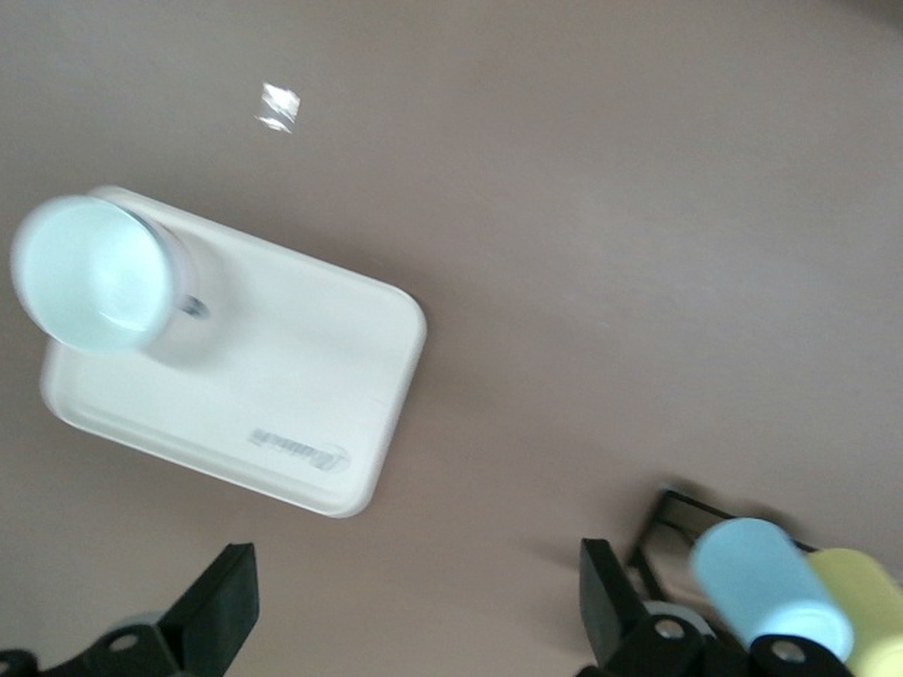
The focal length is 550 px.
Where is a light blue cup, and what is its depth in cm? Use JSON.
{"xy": [748, 564], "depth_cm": 38.3}
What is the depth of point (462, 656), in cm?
53.2
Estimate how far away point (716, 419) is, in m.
0.48
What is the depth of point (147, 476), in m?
0.51
